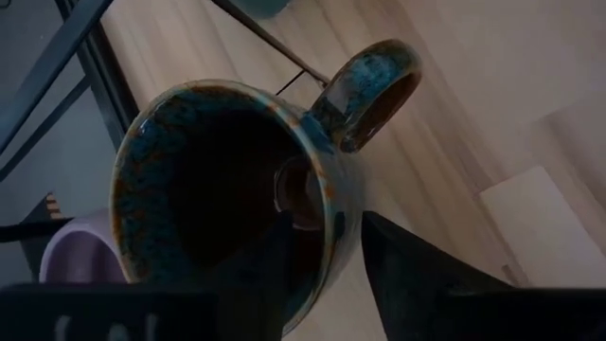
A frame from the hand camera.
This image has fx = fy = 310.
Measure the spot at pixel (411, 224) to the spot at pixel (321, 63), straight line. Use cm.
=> About 14.7 cm apart.
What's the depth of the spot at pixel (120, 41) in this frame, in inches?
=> The camera is 14.0 in from the spot at pixel (120, 41).
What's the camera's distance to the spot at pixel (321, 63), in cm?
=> I'd say 25.4 cm.
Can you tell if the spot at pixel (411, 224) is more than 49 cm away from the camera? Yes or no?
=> no
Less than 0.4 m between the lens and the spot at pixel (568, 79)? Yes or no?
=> yes
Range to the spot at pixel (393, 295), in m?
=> 0.080 m, roughly.
